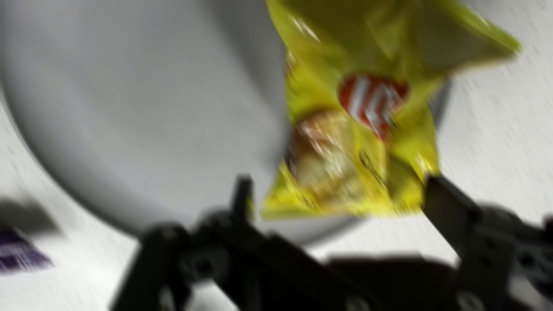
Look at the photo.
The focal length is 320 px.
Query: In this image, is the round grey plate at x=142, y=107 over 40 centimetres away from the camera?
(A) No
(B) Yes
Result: A
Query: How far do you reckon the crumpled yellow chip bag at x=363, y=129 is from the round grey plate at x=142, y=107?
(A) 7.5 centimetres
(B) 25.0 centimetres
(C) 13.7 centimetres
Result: C
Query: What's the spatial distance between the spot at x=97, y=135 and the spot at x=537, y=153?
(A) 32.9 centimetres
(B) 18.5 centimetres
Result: A
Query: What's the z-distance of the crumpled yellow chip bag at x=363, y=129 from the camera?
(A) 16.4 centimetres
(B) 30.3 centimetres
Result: A
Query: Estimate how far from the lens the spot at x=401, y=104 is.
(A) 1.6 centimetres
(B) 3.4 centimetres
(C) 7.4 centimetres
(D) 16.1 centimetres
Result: D
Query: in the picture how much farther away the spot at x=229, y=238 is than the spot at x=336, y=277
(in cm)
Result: 2.4 centimetres
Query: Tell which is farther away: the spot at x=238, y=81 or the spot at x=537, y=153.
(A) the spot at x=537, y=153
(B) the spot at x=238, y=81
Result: A
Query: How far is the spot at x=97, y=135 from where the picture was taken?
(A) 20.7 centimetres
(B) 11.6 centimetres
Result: A
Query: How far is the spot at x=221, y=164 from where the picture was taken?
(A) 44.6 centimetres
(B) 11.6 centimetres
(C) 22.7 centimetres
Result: C
